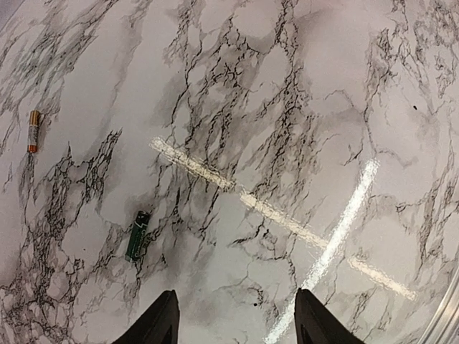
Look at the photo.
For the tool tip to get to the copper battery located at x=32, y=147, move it 7.9 in to the left, 1.6 in up and 4.5 in forward.
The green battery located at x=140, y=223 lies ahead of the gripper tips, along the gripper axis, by 3.3 in.
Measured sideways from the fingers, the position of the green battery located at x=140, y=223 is 2.9 in to the left.
